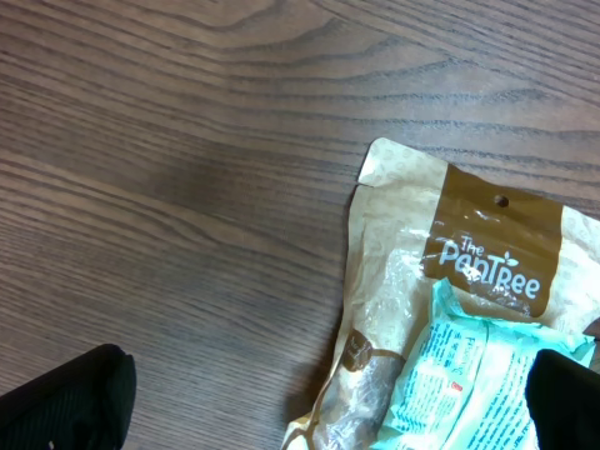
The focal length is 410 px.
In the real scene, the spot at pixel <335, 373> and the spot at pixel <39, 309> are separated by 18.3 cm, point to point.
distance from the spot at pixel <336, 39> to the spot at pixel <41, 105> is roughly 16.5 cm
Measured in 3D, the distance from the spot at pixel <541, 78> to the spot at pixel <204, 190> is 19.3 cm.
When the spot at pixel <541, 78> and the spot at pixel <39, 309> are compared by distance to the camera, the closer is the spot at pixel <541, 78>.
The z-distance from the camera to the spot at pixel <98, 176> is 23.5 cm.
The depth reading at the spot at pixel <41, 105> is 22.9 cm.
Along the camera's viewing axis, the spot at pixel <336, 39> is 21.2 cm out.
